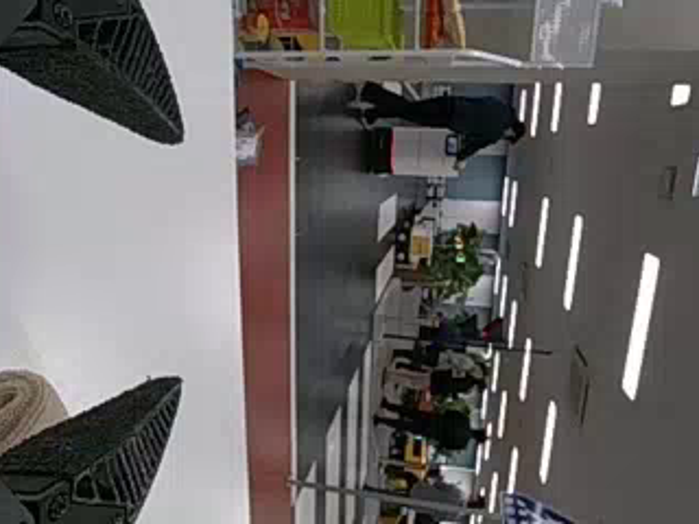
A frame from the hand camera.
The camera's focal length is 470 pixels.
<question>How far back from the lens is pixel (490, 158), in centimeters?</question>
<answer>About 687.7 centimeters.</answer>
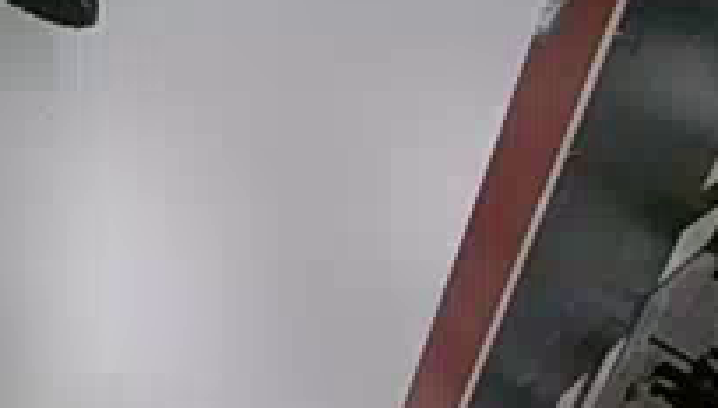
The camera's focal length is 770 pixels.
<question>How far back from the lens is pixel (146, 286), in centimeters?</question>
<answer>About 30.1 centimeters.</answer>
